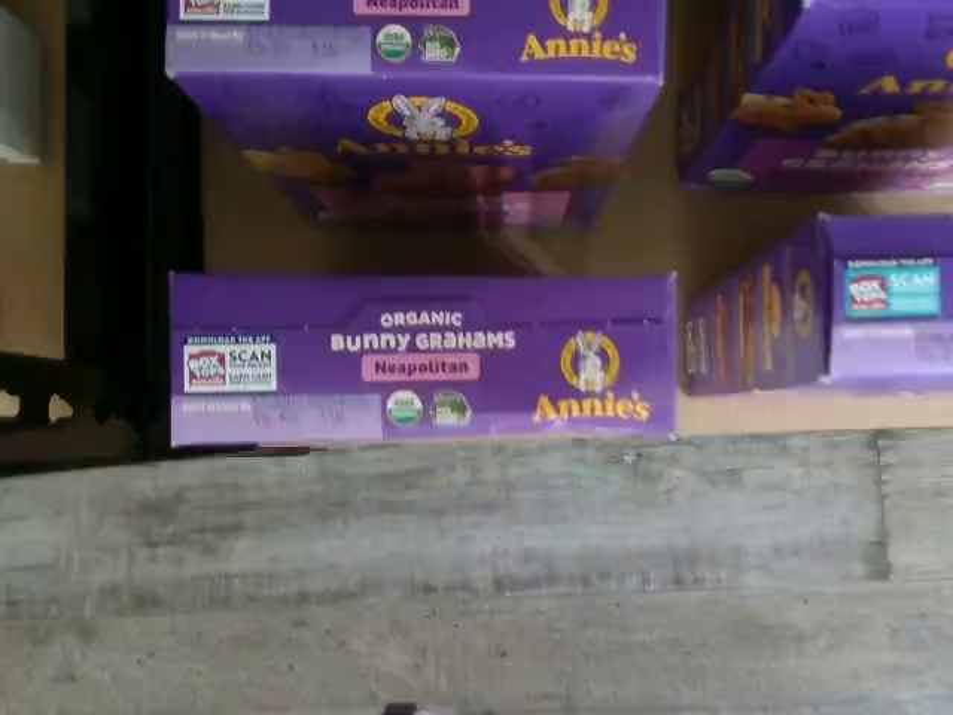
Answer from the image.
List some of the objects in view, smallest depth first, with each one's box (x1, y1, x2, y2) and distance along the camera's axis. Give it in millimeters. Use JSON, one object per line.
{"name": "purple cracker box", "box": [685, 216, 953, 395], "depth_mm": 239}
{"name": "purple cracker box", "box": [171, 276, 678, 445], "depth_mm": 240}
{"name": "purple cracker box", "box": [167, 0, 667, 228], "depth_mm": 272}
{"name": "purple cracker box", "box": [679, 0, 953, 192], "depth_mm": 319}

